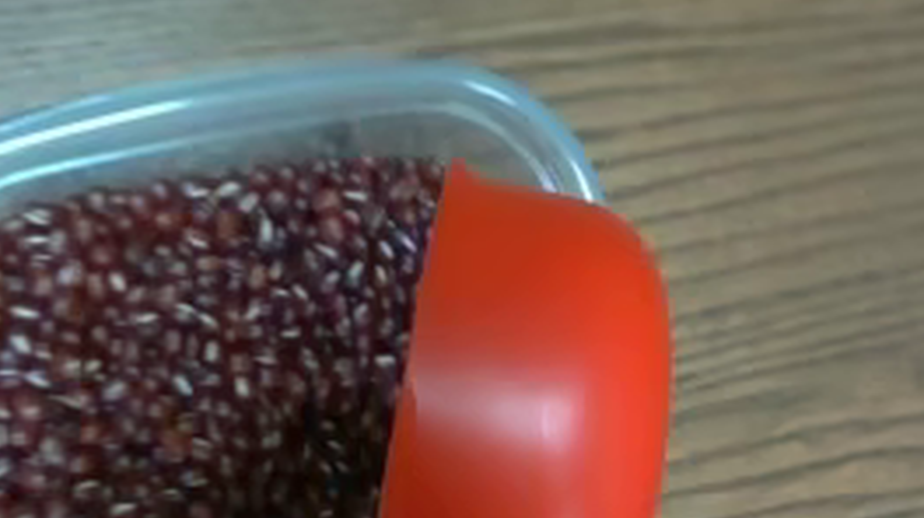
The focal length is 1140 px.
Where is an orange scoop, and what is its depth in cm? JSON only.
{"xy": [537, 383], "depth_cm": 12.2}
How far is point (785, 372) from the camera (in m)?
0.342
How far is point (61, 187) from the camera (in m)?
0.243
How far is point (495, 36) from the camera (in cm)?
33.3
